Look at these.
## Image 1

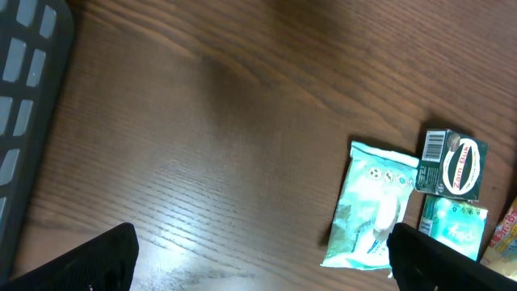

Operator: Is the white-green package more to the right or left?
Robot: Right.
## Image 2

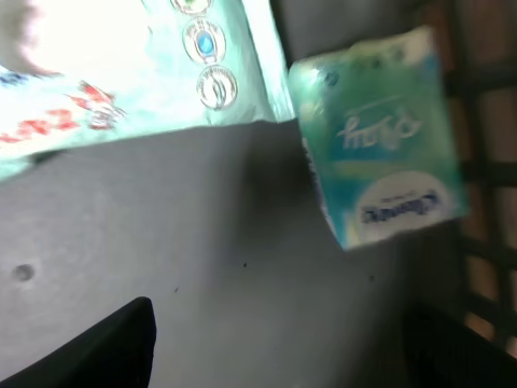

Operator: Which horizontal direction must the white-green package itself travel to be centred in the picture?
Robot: Left.
